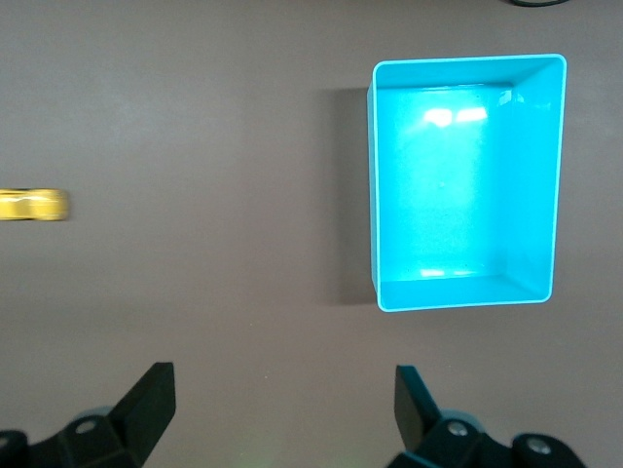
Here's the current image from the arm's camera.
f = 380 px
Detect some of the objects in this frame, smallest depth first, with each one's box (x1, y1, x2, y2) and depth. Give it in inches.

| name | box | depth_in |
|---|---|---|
| yellow toy car | [0, 188, 68, 220] | 21.6 |
| blue plastic bin | [368, 55, 567, 312] | 23.0 |

